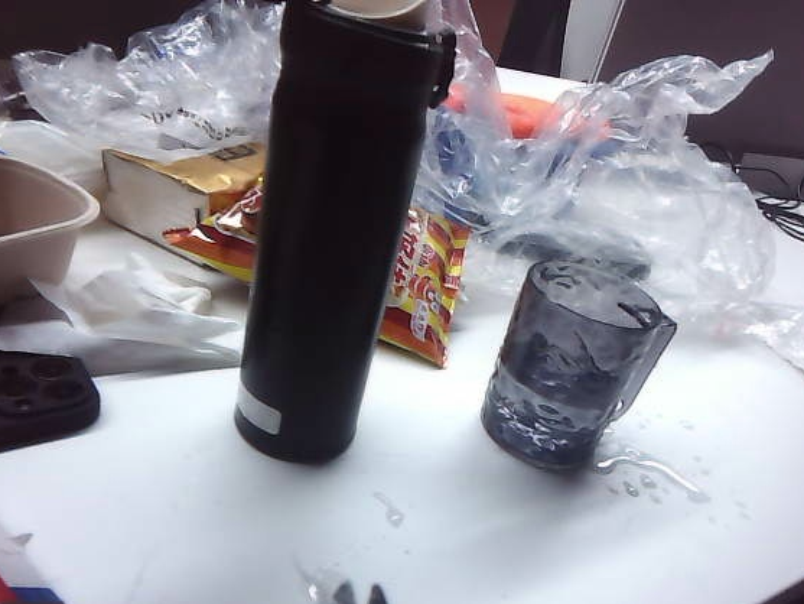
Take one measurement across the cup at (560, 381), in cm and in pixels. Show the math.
Actual span: about 12.1 cm
Edges: (522, 459), (614, 275)
Span in the image = sqrt((614 - 522)^2 + (459 - 275)^2) = 206 px
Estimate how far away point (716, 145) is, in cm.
119.8
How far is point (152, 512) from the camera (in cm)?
28.2
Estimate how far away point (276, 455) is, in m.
0.326
